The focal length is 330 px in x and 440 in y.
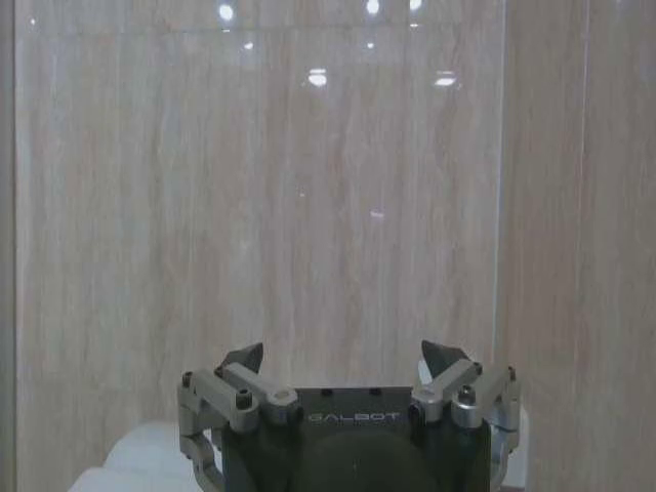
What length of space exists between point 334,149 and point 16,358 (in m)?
0.833

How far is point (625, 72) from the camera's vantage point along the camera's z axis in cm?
32.7

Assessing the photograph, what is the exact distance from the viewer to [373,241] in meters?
0.665

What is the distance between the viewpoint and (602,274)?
351 mm

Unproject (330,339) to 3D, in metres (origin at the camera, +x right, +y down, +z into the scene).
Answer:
(-0.001, 0.139, 0.678)

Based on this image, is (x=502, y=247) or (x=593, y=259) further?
(x=502, y=247)

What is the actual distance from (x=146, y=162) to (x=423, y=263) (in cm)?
61.5

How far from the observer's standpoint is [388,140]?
2.161 ft

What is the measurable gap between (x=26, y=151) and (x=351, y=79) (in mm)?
767

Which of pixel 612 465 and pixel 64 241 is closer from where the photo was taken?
pixel 612 465

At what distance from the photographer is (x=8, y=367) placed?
0.769 metres

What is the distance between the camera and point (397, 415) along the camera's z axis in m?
0.126

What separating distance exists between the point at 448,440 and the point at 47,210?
37.76 inches

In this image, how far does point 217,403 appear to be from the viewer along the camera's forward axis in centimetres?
13.9

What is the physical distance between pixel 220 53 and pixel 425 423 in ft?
2.401

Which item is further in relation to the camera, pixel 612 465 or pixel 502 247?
pixel 502 247

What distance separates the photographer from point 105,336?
2.444 feet

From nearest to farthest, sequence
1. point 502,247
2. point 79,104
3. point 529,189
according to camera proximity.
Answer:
1. point 529,189
2. point 502,247
3. point 79,104

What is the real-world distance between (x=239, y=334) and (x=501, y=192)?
0.568 m

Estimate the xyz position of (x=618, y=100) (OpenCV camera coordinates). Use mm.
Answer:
(292, -112, 335)

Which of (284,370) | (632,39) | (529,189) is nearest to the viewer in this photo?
(632,39)

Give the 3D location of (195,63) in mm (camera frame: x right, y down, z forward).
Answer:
(-291, -299, 710)

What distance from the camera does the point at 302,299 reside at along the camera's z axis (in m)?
0.685
